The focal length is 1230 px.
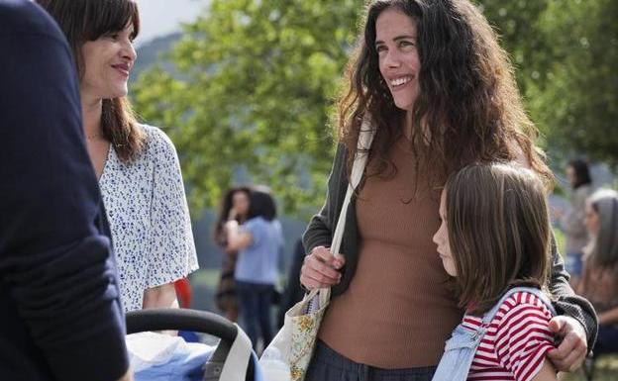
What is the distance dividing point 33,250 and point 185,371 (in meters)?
0.68

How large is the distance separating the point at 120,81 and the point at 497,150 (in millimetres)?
942

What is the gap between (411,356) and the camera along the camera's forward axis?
3.04 m

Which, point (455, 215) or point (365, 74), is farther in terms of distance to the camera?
point (365, 74)

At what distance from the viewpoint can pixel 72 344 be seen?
164 centimetres

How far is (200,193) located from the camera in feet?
77.8

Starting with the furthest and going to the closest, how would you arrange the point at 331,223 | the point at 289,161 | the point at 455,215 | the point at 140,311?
the point at 289,161 > the point at 331,223 > the point at 455,215 > the point at 140,311

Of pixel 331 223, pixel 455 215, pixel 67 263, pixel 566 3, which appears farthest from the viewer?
pixel 566 3

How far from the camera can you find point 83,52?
2965 millimetres

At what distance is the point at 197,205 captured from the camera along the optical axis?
23.7 metres

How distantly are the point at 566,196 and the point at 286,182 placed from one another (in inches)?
208

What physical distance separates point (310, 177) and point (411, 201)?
21.4 meters

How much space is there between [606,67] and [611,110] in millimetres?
726

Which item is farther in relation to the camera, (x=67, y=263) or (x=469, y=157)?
(x=469, y=157)

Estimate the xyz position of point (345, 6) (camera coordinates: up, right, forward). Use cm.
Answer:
(308, 60, 2056)

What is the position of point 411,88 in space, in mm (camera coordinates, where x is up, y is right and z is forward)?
(259, 260, 3123)

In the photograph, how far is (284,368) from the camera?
3123 millimetres

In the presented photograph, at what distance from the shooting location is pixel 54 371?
1676mm

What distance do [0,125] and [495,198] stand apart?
1444 mm

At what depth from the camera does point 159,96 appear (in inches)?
955

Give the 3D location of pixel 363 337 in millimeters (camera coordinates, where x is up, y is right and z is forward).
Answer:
(-370, 138, 3084)

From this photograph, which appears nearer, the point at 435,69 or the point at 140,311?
the point at 140,311

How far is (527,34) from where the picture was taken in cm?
1769
